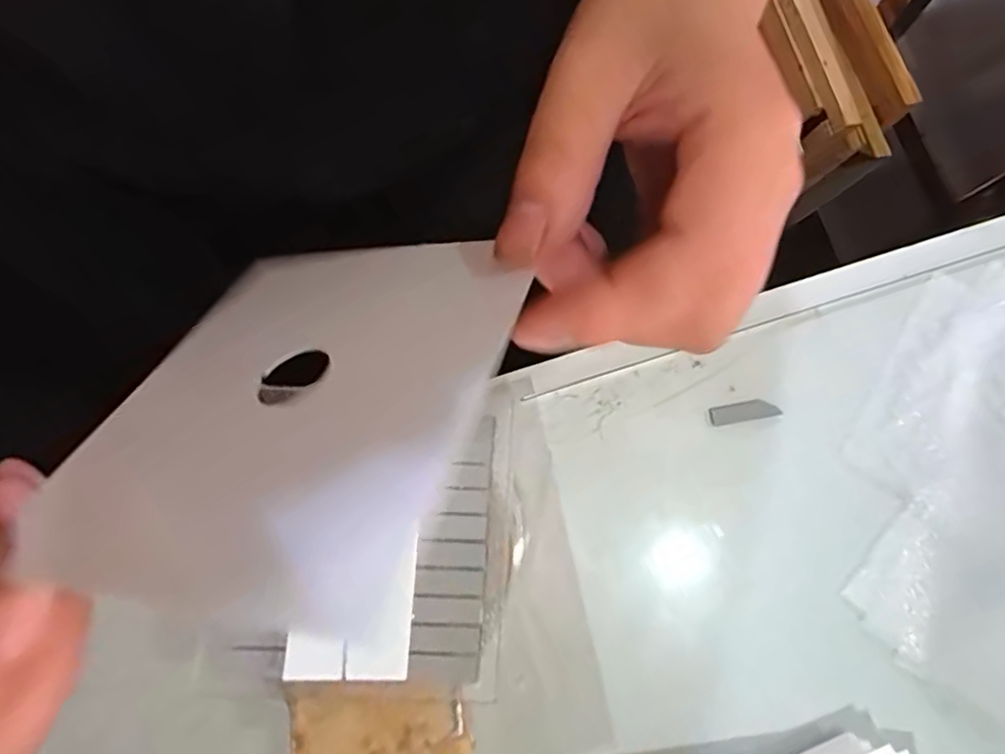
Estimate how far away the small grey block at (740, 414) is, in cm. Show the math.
Edges: (708, 418), (777, 406)
Physical size ≈ 2.9 cm
Size in the image = √((777 - 708)² + (418 - 406)²) = 70 px
Focal length ≈ 600 px
Depth = focal length × physical size / size in the image = 600 × 2.9 / 70 = 24.9 cm
